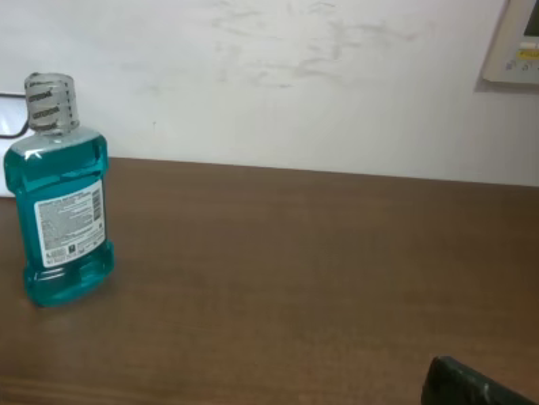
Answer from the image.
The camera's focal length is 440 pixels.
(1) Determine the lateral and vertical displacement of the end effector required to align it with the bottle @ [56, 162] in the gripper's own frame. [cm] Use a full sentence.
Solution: In the gripper's frame, pointing the fingers straight at the bottle @ [56, 162] calls for a shift of 10.7 cm left and 2.2 cm down.
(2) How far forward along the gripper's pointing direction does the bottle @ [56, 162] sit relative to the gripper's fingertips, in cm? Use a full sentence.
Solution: Moving straight along its axis, the tool tip reaches the level of the bottle @ [56, 162] after 22.0 cm.
